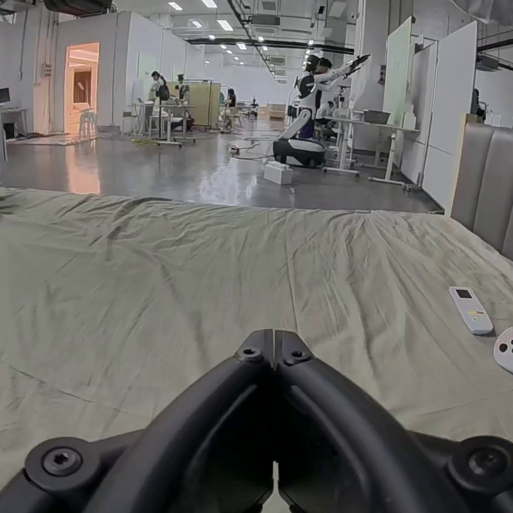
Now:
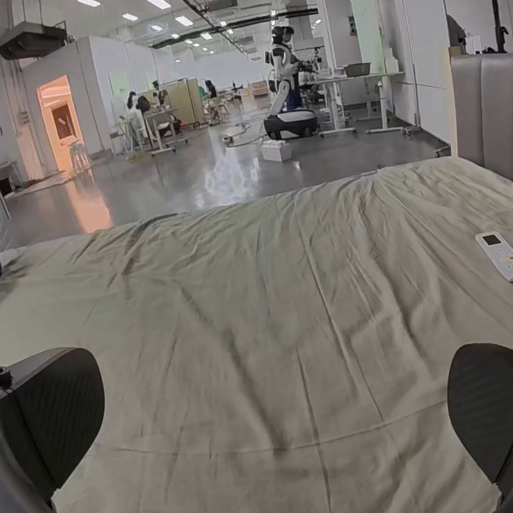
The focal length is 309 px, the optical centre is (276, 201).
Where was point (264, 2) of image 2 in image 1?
[305, 30]
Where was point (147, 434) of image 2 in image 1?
[94, 384]
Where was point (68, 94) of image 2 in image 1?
[96, 61]
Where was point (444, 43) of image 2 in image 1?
[464, 110]
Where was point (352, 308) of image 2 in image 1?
[319, 321]
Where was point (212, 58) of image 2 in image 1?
[240, 69]
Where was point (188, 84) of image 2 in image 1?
[211, 87]
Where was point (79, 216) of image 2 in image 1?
[70, 181]
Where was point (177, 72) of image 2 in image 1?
[204, 73]
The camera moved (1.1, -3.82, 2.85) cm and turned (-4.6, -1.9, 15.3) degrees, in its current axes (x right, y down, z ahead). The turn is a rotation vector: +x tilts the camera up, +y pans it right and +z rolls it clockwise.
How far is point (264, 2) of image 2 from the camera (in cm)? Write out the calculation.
Same point in image 1: (305, 30)
Lens distortion: too large to triangulate
Depth by eye ≈ 653.7 cm
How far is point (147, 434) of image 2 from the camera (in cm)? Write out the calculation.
Same point in image 1: (94, 384)
Lens distortion: too large to triangulate
Depth by eye ≈ 29.4 cm
